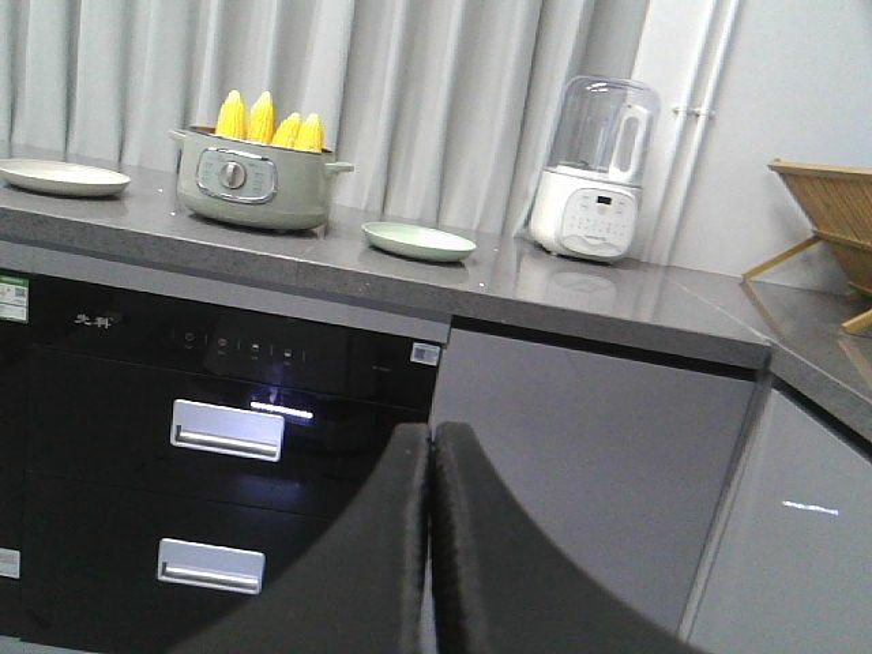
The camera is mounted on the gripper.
Estimate the physical length of the white blender-like appliance from the picture.
362 millimeters
Out of the white blender-like appliance and the corn cob @ [232, 116], which one is the farther away?
the white blender-like appliance
